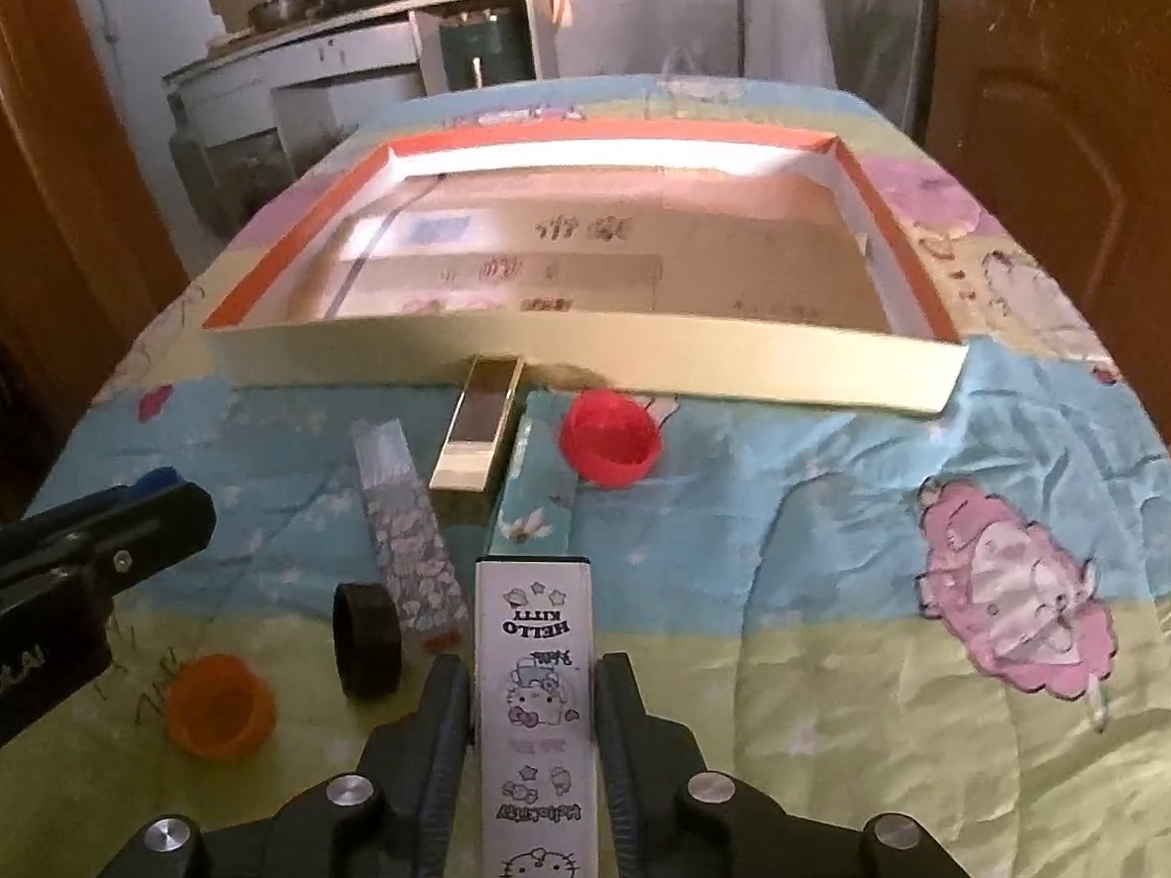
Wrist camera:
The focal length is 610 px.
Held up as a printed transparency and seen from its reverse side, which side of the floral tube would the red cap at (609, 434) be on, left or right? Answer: Left.
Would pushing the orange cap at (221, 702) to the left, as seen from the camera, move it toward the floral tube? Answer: No.
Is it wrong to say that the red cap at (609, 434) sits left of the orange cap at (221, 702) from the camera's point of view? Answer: Yes.
